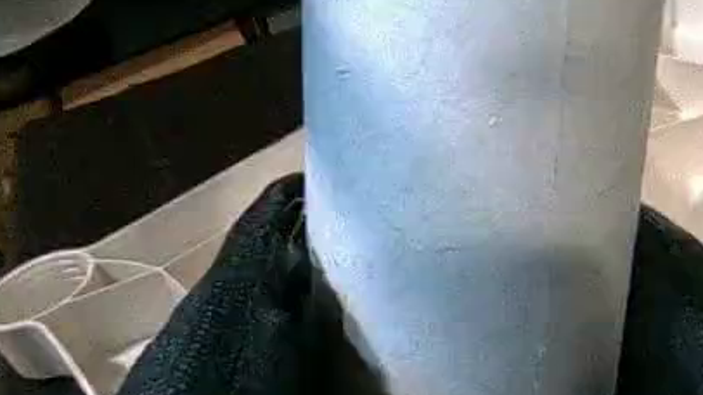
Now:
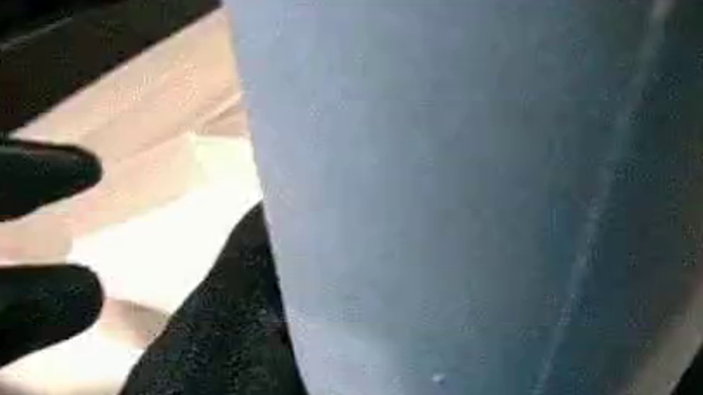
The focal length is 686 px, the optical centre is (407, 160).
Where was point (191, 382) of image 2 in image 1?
on the gripper
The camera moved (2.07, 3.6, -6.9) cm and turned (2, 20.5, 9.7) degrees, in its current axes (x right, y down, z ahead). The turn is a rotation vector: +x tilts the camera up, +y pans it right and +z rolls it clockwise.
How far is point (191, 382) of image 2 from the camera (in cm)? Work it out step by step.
In image 1: it moves with the camera, so can't triangulate
Depth ~ 6.9 cm
